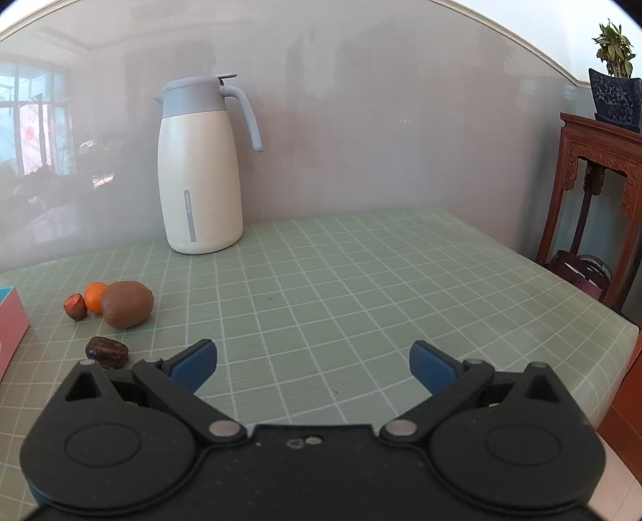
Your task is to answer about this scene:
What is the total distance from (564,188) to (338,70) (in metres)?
0.704

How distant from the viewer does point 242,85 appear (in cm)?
44.2

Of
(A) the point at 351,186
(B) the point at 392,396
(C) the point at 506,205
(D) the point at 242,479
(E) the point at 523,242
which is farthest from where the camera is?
(E) the point at 523,242

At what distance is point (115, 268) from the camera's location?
0.391 m

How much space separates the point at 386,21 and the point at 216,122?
1.413ft

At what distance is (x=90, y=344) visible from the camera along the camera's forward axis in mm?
202

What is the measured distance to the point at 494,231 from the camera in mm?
788

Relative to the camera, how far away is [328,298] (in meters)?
0.333

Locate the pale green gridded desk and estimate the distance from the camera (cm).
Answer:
(361, 280), 36.7 cm

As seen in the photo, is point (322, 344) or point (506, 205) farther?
point (506, 205)

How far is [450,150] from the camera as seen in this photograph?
0.623 meters

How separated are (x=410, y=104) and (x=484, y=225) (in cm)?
42.5

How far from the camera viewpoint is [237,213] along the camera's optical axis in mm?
449

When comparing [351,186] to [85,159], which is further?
[351,186]

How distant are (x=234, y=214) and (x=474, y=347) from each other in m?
0.372

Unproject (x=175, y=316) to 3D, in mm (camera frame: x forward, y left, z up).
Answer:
(299, 151, -49)

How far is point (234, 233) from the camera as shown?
0.452 m

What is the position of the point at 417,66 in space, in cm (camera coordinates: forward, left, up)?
(50.9, -22.5, 44.8)
